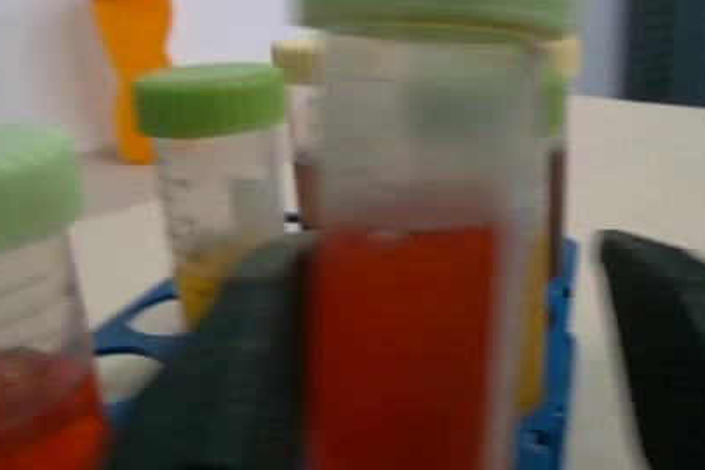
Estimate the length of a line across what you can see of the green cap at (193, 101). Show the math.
Actual span ~ 3.3 cm
Edges: (136, 107), (285, 93)
Span in pixels = sqrt((285 - 136)**2 + (107 - 93)**2) = 150 px
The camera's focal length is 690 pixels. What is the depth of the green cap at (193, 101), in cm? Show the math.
Distance = focal length * actual span / span in pixels = 690 * 3.3 / 150 = 15.2 cm
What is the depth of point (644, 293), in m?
0.084
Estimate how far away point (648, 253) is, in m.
0.087
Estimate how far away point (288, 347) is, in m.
0.081
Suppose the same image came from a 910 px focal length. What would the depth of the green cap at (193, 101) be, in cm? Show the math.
Distance = focal length * actual span / span in pixels = 910 * 3.3 / 150 = 20.0 cm
